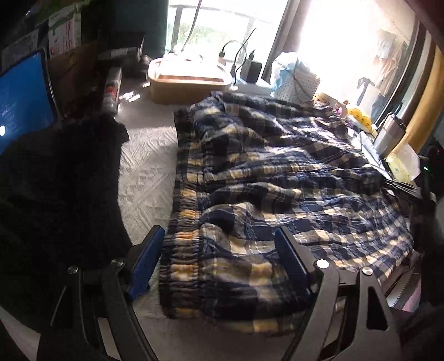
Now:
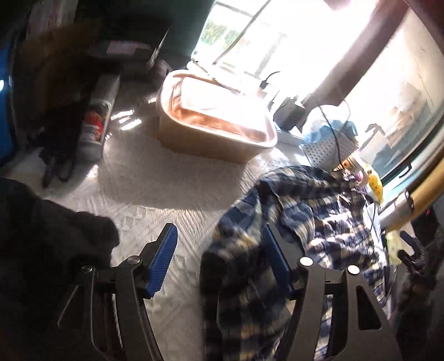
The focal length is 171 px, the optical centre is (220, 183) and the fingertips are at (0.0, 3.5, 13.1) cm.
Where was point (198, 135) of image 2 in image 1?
[176, 87]
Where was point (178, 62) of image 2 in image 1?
[157, 56]
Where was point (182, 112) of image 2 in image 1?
[163, 77]
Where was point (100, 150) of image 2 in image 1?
[116, 107]
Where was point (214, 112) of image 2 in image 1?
[184, 73]
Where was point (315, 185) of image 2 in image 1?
[277, 107]
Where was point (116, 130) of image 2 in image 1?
[125, 102]
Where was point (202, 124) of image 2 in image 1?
[177, 80]
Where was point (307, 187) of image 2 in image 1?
[267, 106]
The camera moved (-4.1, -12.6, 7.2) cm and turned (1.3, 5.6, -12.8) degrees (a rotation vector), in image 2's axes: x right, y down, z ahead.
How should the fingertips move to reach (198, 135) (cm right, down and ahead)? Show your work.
Same point in image 1: (176, 87)
Lens distortion: too large to triangulate
Depth: about 17.8 cm
Right of the camera: about -2.3 cm
Down from the camera: about -5.2 cm
Offset = (right, down, depth) - fingertips = (-2.3, -5.2, 17.8) - (0.0, 3.5, 13.1) = (-2.3, -8.7, 4.7) cm
If I closed now, would that point be between the fingertips? no
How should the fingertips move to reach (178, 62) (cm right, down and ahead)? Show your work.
Same point in image 1: (157, 56)
Lens distortion: too large to triangulate
Depth: about 22.7 cm
Right of the camera: about -7.0 cm
Down from the camera: about -20.3 cm
Offset = (right, down, depth) - fingertips = (-7.0, -20.3, 22.7) - (0.0, 3.5, 13.1) = (-7.0, -23.8, 9.6) cm
If I closed now, would that point be between the fingertips? no
